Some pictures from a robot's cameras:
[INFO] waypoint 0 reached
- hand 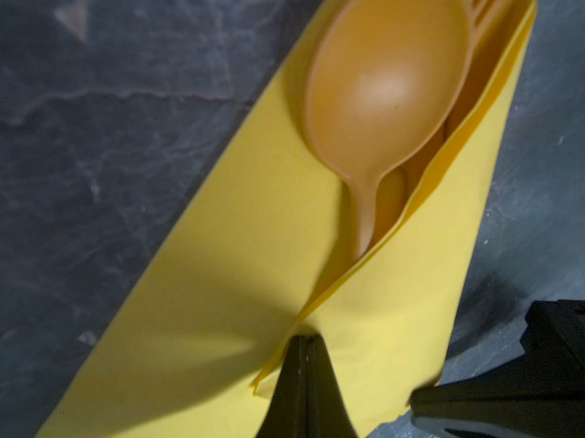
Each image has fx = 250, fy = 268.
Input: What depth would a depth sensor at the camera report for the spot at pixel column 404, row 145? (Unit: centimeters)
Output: Around 6.6 cm
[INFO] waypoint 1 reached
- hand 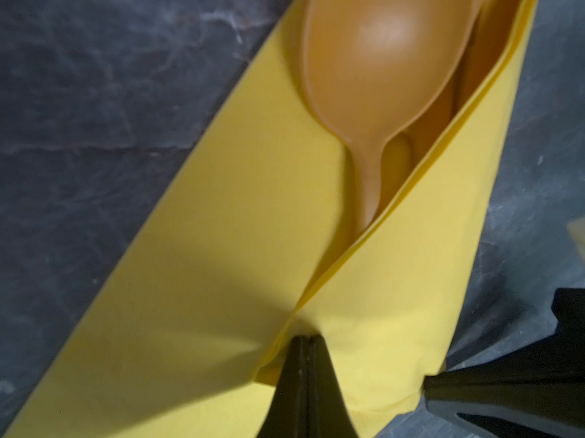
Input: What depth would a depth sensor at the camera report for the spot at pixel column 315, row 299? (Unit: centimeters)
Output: Around 8.7 cm
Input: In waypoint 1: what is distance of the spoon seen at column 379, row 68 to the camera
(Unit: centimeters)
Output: Around 5.8 cm
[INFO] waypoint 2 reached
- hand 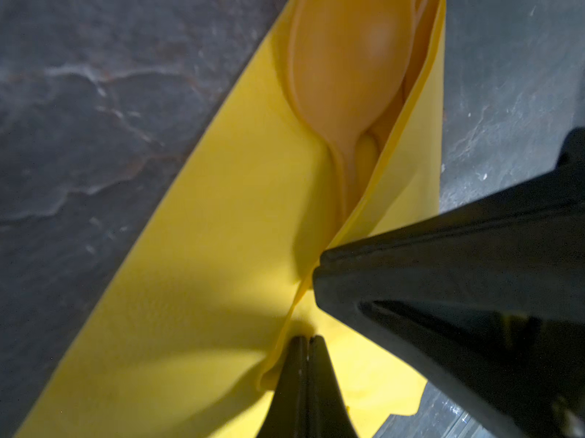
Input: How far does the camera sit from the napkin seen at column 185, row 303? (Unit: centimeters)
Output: Around 7.2 cm
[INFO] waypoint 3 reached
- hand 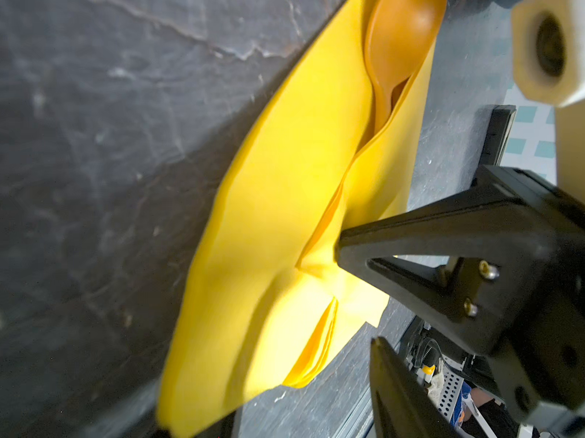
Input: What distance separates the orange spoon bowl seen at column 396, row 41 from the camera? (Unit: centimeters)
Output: Around 10.0 cm
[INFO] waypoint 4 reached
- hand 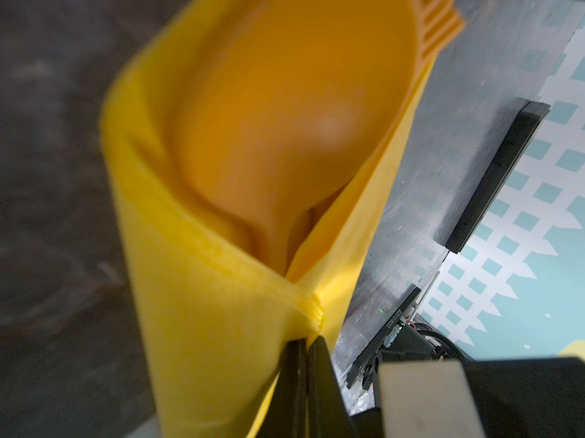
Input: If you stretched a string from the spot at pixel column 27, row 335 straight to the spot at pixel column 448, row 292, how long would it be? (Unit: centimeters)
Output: Around 74.7 cm
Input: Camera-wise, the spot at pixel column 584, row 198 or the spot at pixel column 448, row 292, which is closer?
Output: The spot at pixel column 584, row 198
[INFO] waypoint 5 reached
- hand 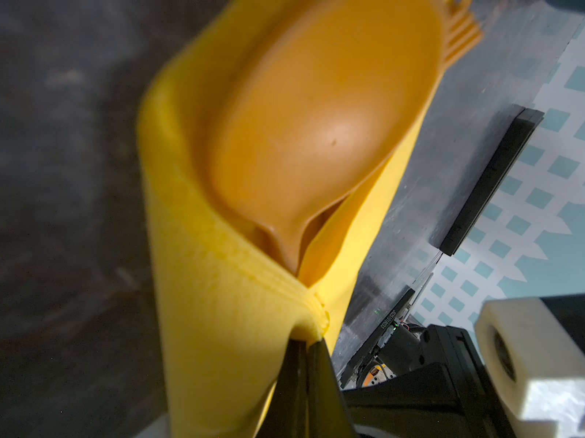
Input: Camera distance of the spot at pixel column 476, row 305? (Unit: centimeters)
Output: Around 57.0 cm
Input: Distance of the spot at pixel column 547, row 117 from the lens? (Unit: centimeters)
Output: Around 39.5 cm
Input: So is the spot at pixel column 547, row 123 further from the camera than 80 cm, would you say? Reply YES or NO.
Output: NO
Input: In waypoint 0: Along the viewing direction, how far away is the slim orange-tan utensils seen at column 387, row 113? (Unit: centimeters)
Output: Around 6.1 cm
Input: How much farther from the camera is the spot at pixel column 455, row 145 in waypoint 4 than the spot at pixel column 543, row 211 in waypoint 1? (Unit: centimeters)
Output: 3.6 cm
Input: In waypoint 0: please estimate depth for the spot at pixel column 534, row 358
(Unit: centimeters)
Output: Around 12.1 cm
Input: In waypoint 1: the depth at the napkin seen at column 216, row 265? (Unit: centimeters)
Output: Around 7.2 cm
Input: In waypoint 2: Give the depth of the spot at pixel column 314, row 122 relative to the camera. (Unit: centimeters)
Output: Around 7.4 cm
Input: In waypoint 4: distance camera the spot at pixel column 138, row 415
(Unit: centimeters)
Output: Around 6.9 cm
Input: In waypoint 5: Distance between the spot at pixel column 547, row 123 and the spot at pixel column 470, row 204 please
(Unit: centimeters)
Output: Around 19.8 cm
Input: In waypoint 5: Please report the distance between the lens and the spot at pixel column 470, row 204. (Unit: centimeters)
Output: Around 39.3 cm
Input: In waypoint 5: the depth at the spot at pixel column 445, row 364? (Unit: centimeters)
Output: Around 14.7 cm
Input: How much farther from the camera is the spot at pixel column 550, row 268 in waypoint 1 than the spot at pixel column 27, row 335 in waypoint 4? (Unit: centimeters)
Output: 11.0 cm
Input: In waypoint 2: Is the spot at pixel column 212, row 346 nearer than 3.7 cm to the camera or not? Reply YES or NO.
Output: NO
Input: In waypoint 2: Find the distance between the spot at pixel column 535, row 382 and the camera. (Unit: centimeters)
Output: Around 6.0 cm
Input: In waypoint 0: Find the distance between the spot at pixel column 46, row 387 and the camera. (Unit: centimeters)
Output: Around 6.9 cm
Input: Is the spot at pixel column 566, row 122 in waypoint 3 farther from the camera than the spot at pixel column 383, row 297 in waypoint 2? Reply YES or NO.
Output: YES
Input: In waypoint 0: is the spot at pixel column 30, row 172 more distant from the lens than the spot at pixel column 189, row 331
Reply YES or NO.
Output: NO
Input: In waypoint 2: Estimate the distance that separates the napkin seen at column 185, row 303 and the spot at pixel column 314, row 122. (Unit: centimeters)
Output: Around 6.2 cm
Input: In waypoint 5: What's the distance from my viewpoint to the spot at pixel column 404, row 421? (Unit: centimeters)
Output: Around 12.9 cm
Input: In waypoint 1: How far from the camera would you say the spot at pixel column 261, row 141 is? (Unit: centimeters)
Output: Around 6.4 cm
